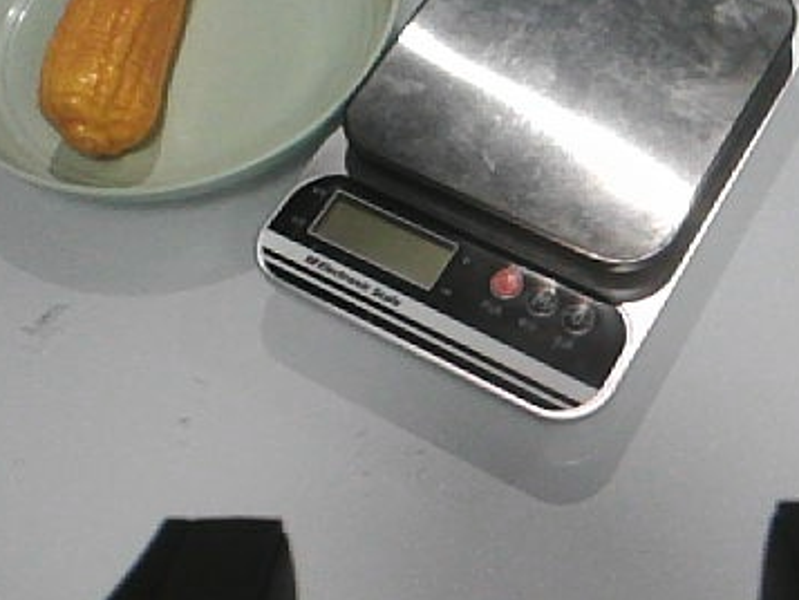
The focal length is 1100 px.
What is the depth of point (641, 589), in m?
0.358
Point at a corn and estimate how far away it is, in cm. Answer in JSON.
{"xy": [113, 48], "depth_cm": 43.4}
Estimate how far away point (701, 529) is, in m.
0.365
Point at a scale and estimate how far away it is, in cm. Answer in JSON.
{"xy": [515, 189], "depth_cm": 39.2}
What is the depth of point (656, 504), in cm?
37.0
